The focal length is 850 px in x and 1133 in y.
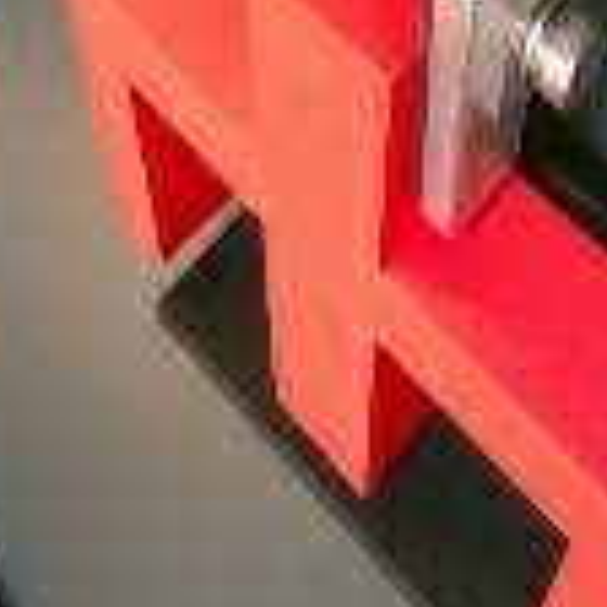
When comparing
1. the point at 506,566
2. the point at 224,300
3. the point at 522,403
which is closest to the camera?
the point at 522,403

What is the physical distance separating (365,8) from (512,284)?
0.043 metres

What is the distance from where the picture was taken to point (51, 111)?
308 mm

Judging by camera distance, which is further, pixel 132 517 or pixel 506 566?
pixel 132 517

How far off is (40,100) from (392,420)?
0.610 feet

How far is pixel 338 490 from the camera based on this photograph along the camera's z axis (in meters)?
0.213

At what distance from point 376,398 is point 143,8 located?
7.7 cm

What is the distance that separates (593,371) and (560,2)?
46 mm

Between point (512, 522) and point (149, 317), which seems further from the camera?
point (149, 317)

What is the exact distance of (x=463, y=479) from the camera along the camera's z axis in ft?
0.704

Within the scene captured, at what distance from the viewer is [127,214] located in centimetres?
22.8

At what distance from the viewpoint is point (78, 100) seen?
300 millimetres

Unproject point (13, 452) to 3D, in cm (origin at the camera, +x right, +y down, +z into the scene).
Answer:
(-11.3, 4.4, 33.6)

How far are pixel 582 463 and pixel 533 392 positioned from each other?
0.011 meters

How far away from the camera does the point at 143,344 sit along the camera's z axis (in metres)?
0.293

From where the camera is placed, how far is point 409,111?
12.5cm

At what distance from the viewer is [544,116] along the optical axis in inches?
7.95

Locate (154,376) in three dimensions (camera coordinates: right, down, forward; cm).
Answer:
(-5.1, 1.9, 29.2)

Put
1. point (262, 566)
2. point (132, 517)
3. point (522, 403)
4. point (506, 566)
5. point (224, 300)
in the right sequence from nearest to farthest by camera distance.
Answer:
point (522, 403) → point (506, 566) → point (224, 300) → point (262, 566) → point (132, 517)

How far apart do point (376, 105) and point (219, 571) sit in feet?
0.620

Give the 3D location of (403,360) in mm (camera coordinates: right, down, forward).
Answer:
(18, 7, 149)

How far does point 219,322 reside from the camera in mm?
235
